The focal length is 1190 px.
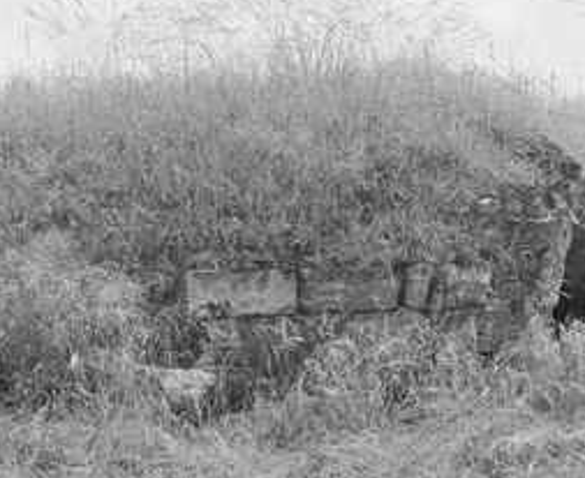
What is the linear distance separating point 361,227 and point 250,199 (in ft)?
1.98

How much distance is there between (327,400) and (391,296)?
959 millimetres

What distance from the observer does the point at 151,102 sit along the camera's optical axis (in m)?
7.12

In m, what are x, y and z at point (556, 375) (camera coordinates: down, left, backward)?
(0.62, -1.19, -5.47)

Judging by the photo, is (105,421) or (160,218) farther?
(160,218)

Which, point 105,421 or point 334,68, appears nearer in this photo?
point 105,421

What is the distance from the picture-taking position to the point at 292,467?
181 inches

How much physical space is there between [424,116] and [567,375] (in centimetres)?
208

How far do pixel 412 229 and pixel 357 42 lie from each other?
6.76 ft

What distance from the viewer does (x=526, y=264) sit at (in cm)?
657

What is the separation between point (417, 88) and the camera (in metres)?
7.39

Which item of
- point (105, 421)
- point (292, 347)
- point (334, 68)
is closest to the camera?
point (105, 421)

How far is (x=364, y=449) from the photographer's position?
4.72 metres

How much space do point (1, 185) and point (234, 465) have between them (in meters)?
2.76

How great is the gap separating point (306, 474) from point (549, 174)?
3.15 m

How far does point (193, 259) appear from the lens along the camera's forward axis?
607cm

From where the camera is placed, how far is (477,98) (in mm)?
7564

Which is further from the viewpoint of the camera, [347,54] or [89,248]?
[347,54]

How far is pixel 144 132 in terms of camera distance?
6797 mm

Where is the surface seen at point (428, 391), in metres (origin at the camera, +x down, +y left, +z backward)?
(0.70, -0.62, -5.47)

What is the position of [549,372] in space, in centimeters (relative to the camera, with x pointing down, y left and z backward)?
(61, -116, -550)

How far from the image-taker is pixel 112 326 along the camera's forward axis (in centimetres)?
564

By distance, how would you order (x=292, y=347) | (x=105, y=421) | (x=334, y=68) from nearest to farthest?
(x=105, y=421), (x=292, y=347), (x=334, y=68)
